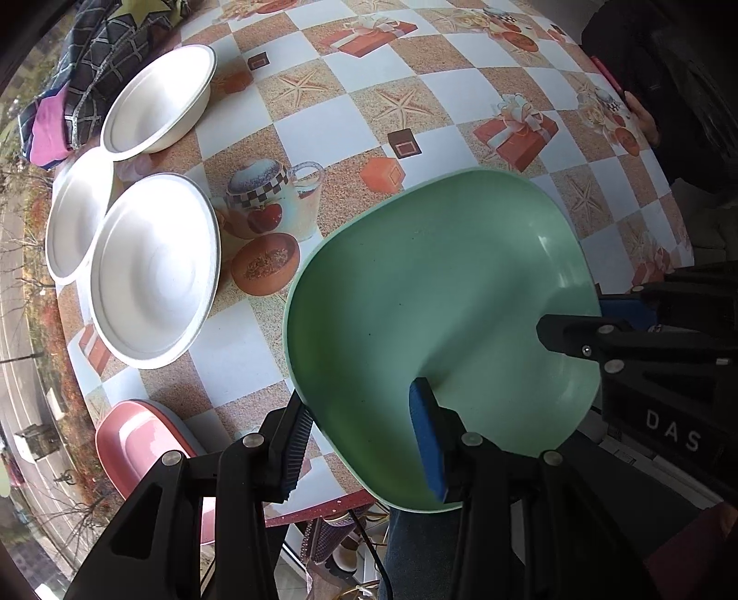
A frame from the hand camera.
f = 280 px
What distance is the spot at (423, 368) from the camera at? It's roughly 4.4 in from the lens.
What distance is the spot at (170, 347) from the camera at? It's roughly 6.2 in from the lens.
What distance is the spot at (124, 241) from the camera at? It's roughly 6.7 in from the lens.
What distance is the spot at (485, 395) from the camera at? It's roughly 4.4 in from the lens.
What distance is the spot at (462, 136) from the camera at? It's roughly 6.5 in from the lens.
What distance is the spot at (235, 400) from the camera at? It's roughly 6.9 in from the lens.
